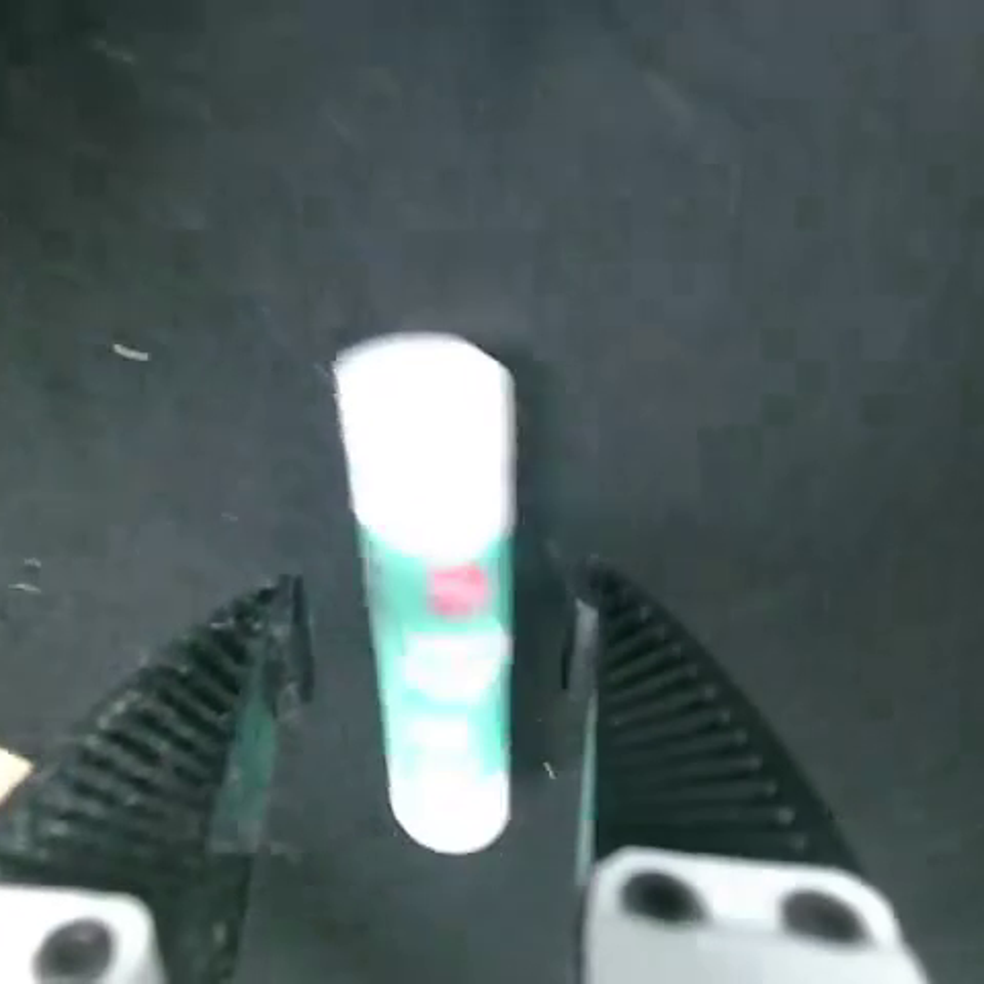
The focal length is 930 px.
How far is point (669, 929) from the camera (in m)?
0.07
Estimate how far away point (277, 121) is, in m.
0.12
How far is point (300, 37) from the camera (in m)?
0.12
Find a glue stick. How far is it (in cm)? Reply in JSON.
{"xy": [427, 415], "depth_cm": 12.3}
